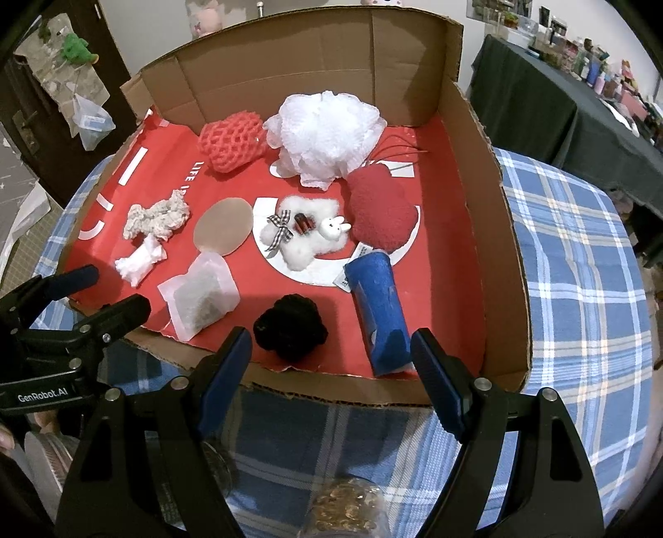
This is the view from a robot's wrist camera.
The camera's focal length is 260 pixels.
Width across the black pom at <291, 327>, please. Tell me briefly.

Roughly 1.5 in.

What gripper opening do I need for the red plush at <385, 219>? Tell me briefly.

roughly 1.7 in

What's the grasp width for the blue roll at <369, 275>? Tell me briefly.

Maybe 1.0 in.

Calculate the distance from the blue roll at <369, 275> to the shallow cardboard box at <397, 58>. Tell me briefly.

Roughly 8.0 in in a straight line.

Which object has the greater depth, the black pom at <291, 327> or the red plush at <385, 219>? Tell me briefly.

That's the red plush.

